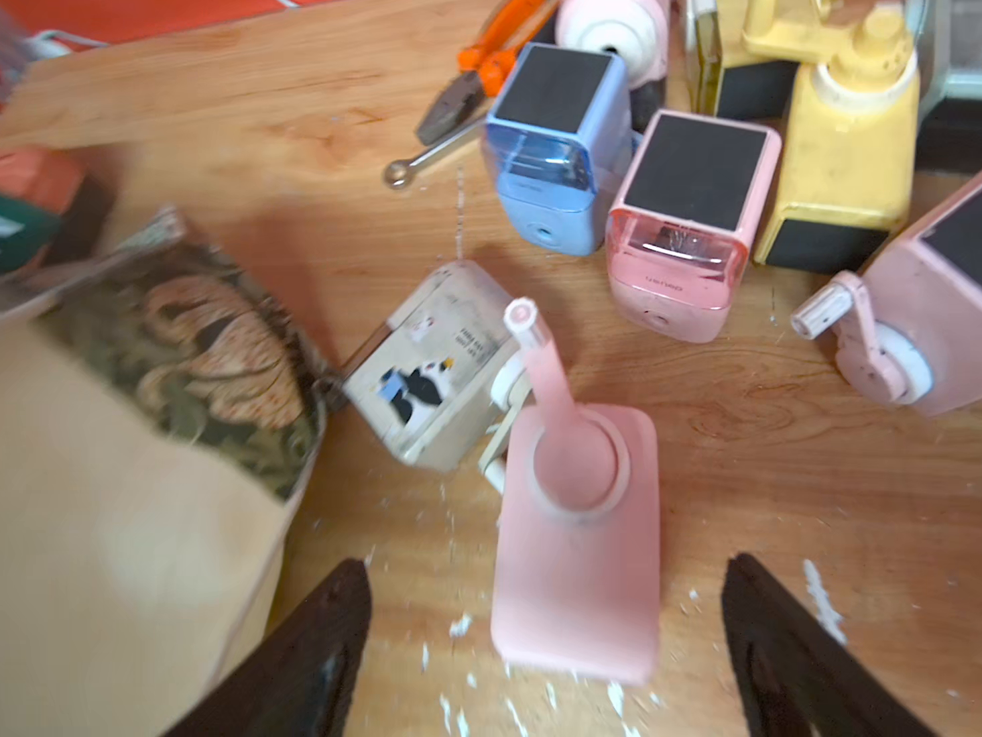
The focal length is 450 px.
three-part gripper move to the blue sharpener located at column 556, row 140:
right: 0.0 in, up: 2.6 in, forward: 6.0 in
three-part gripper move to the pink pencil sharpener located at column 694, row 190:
right: 2.1 in, up: 2.1 in, forward: 4.5 in
